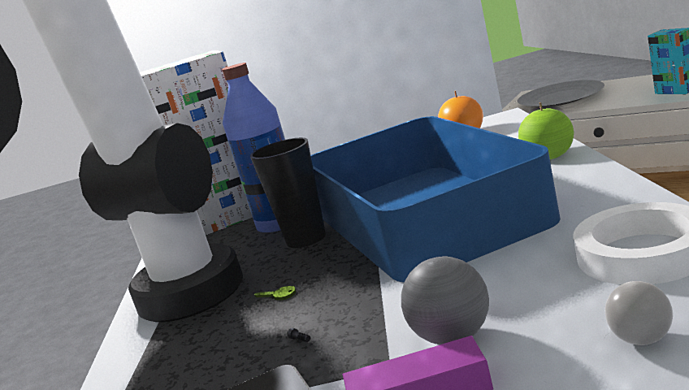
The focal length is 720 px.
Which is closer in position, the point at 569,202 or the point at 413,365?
the point at 413,365

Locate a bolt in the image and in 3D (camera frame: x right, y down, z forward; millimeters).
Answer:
[297, 335], at (-40, 119, 613)

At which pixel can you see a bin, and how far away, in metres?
(428, 171), 0.950 metres

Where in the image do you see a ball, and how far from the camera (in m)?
[444, 300], 0.516 m

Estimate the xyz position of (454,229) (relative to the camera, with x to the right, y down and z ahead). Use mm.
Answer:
(101, 32, 664)

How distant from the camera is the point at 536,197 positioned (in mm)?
685

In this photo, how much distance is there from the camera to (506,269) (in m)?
0.643

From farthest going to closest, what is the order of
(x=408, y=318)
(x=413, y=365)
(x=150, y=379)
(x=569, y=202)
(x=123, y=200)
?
(x=569, y=202) > (x=123, y=200) > (x=150, y=379) > (x=408, y=318) > (x=413, y=365)

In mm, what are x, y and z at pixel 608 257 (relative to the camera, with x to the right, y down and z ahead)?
(208, 50, 567)

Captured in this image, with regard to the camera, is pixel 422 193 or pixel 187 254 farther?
pixel 422 193

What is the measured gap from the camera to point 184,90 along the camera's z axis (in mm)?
902

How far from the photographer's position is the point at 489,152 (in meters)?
0.811

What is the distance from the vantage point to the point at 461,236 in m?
0.668

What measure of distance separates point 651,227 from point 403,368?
0.926ft

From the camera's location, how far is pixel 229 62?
1.228m

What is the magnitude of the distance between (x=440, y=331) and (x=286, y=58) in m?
0.805

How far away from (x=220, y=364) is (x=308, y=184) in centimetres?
25.3

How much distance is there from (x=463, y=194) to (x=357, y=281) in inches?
5.29

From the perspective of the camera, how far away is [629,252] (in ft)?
1.852

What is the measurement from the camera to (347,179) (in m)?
0.928
